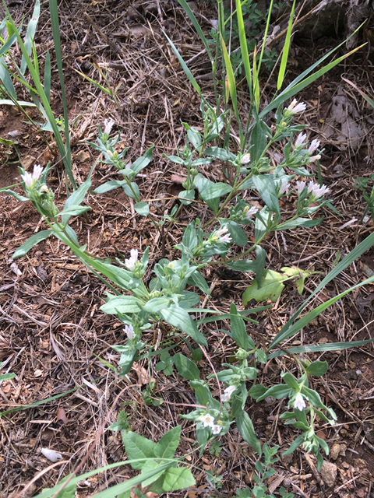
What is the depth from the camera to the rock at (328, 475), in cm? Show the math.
Edge pixels: (328, 461), (328, 486)
True size parallel to the image plane ≈ 1.9 cm
Apparent size = 486 - 461 = 25 px
Focal length ≈ 410 px
Distance from the camera = focal length × true size / apparent size = 410 × 1.9 / 25 = 31.2 cm
